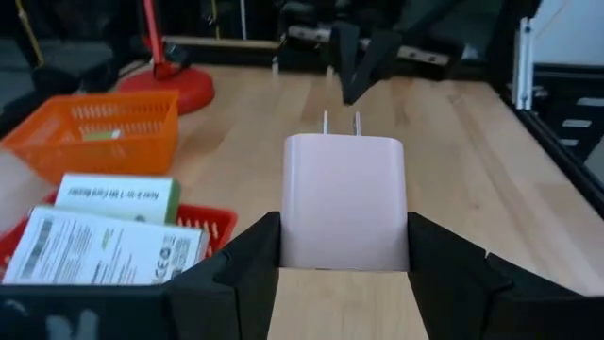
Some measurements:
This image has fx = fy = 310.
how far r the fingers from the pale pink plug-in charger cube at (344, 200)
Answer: 2.0 cm
